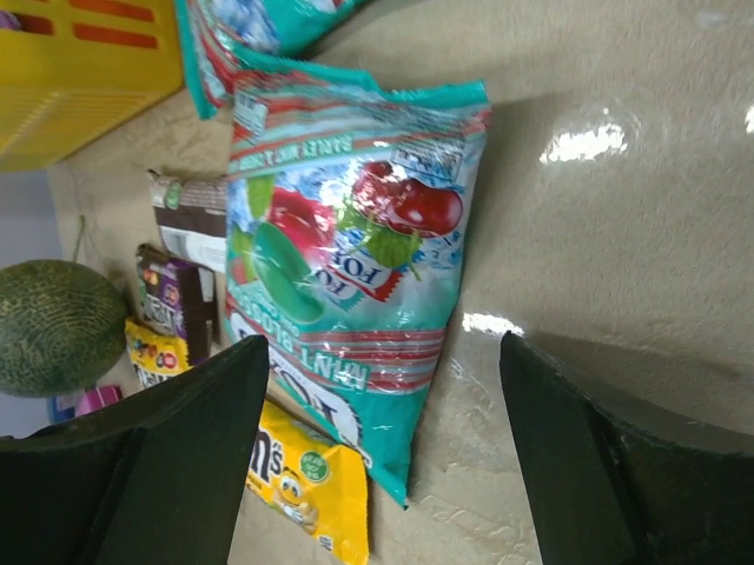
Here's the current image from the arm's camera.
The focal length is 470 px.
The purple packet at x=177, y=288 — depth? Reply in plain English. Its depth is about 30.2 cm.
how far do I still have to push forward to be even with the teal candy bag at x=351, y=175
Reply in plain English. 4.0 cm.
